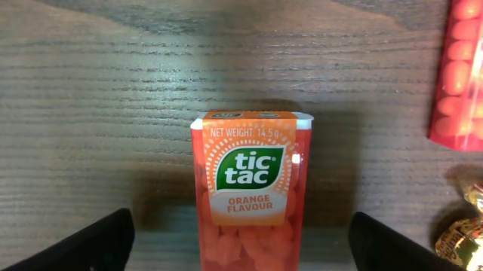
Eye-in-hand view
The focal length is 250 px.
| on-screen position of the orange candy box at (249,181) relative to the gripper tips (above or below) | above |
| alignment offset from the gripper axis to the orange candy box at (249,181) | 0.4cm right and 2.8cm up |
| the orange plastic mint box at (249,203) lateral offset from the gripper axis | 0.5cm right |
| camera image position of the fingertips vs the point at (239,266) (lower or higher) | higher |
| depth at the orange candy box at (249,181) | 7.7cm |
